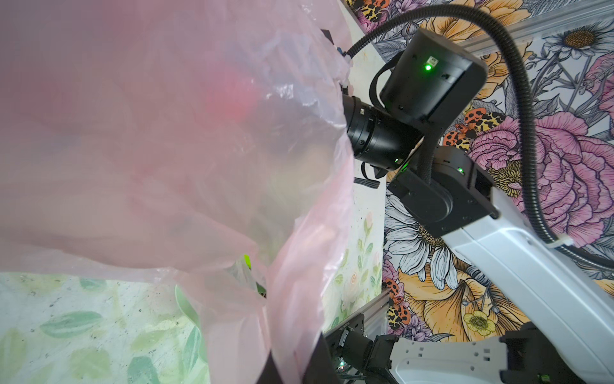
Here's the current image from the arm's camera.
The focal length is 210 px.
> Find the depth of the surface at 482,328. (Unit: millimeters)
596
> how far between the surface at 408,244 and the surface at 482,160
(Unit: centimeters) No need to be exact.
32
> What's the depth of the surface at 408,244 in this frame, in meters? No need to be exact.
0.74
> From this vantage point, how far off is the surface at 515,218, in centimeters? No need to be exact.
20
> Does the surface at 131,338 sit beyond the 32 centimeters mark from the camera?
no
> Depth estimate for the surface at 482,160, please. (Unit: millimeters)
627
